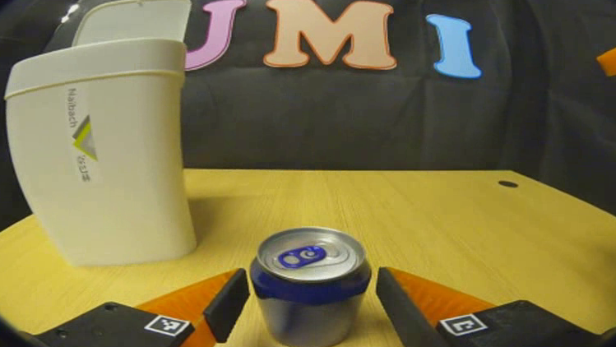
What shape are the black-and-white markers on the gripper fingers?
The markers are square, though they look slanted from this angle.
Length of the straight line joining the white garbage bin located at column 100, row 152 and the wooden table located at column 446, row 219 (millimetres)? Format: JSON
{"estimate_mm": 480}
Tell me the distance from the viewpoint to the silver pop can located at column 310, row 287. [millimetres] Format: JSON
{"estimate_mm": 118}
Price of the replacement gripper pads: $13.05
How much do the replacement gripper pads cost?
The replacement gripper pads cost $13.05.
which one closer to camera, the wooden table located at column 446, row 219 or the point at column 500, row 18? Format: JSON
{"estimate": "wooden table located at column 446, row 219"}
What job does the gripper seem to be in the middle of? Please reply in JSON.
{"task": "grasping an object on the table"}
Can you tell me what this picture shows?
A gripper with orange and black fingers is positioned around a silver and blue drink can on a wooden table, with a white bin to the left and colorful letters on a dark backdrop behind.
